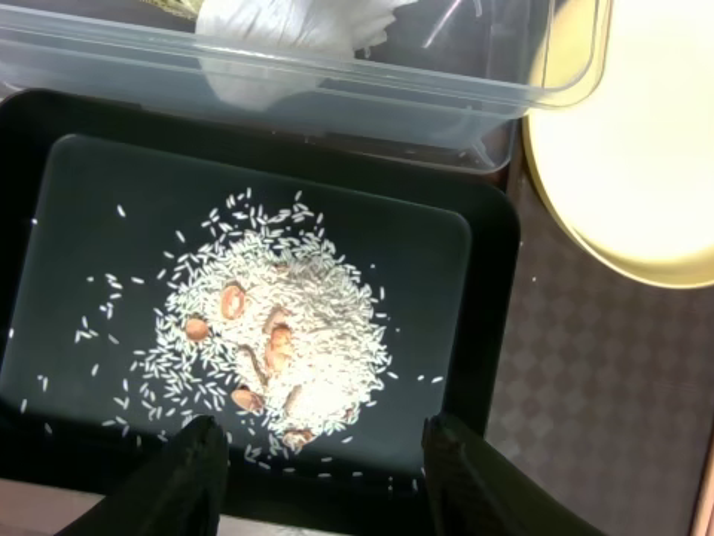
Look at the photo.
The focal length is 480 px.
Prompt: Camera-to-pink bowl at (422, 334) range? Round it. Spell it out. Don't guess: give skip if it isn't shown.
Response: skip

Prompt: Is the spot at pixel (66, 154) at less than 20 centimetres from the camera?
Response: no

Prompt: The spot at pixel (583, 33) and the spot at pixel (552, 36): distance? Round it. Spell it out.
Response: two centimetres

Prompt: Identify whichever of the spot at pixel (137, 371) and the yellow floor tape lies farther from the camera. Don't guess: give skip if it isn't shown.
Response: skip

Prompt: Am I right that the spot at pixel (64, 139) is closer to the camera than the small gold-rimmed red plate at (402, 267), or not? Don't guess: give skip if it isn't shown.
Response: skip

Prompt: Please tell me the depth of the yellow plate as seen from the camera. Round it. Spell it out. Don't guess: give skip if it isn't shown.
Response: thirty-one centimetres

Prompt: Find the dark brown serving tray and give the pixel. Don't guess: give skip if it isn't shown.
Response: (585, 389)

